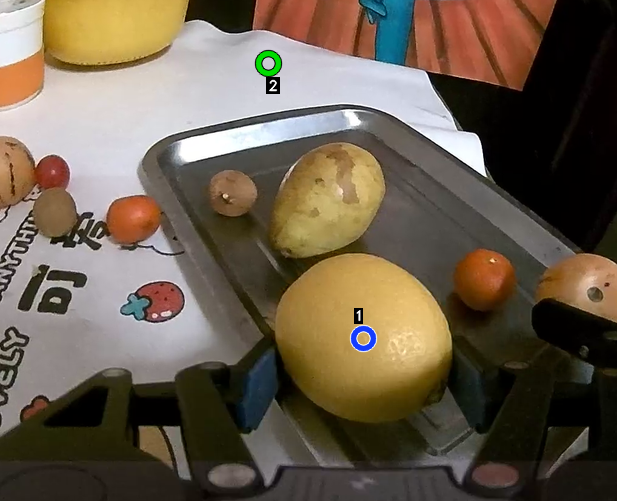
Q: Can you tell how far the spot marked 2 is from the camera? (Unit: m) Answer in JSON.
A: {"answer_m": 0.480}
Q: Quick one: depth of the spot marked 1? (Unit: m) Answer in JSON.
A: {"answer_m": 0.128}
